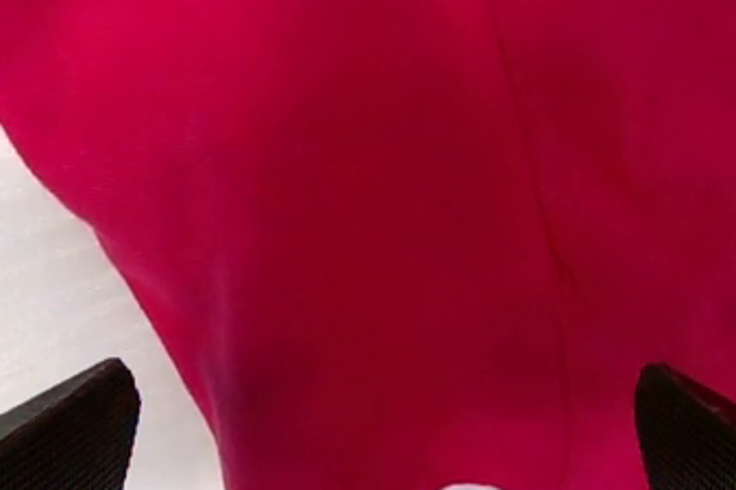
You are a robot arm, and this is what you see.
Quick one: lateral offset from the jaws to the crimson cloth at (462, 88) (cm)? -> Around 1.4 cm right.
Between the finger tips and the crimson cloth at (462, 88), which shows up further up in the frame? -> In the frame, the crimson cloth at (462, 88) appears further up.
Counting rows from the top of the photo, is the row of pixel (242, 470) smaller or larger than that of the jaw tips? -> The row number is larger for pixel (242, 470).
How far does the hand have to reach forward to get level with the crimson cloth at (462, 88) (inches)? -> Looks like 1.4 in.
